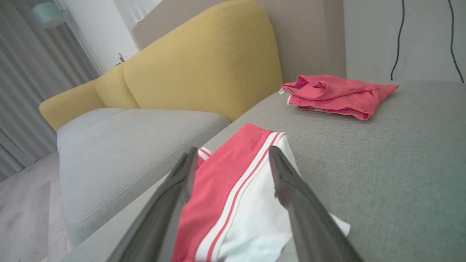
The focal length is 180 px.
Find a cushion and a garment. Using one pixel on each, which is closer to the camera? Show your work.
Cushion: at (120, 150), depth ≈ 58.7 cm
Garment: at (327, 94), depth ≈ 31.4 cm
Compare the depths: 31.4 < 58.7
Closer to the camera: garment
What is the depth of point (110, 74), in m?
1.516
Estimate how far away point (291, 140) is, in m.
0.303
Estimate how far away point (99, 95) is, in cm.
222.6
